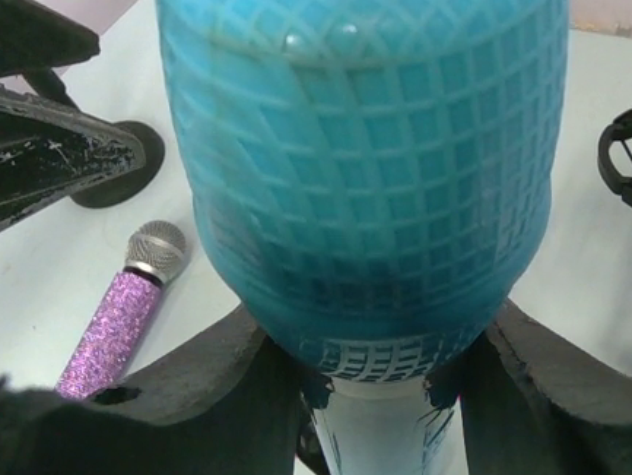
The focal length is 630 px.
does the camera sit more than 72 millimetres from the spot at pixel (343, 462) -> yes
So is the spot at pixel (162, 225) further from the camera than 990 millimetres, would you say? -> no
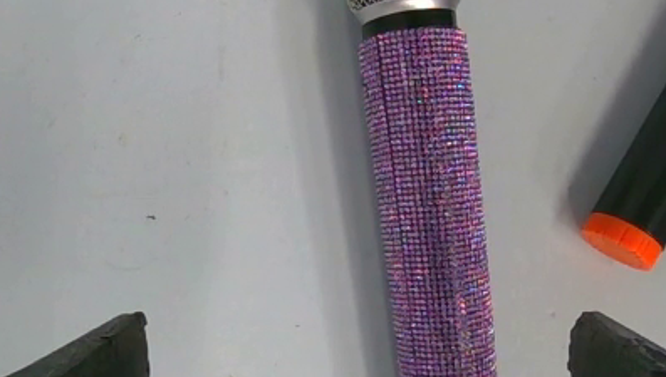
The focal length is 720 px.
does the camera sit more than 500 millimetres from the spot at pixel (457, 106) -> no
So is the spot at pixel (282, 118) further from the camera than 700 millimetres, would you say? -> no
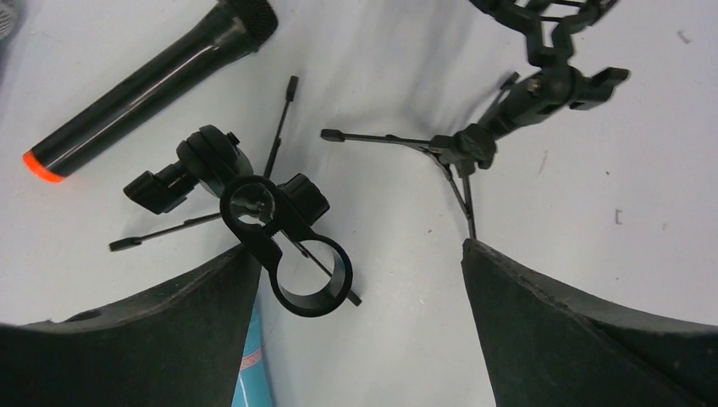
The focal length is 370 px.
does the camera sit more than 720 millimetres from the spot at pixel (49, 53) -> no
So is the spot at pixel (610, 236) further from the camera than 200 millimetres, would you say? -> yes
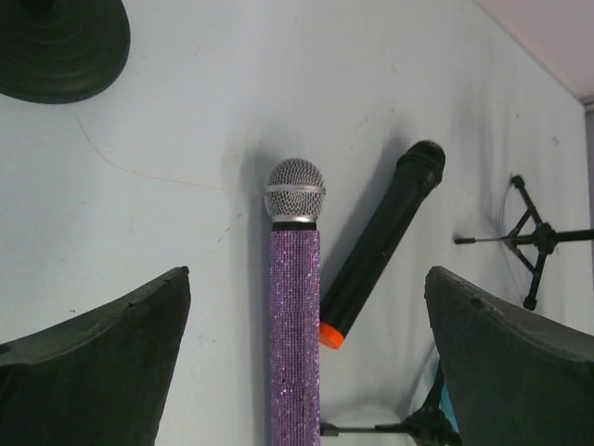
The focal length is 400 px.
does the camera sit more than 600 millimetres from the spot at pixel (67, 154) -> no
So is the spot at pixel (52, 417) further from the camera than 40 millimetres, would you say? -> yes
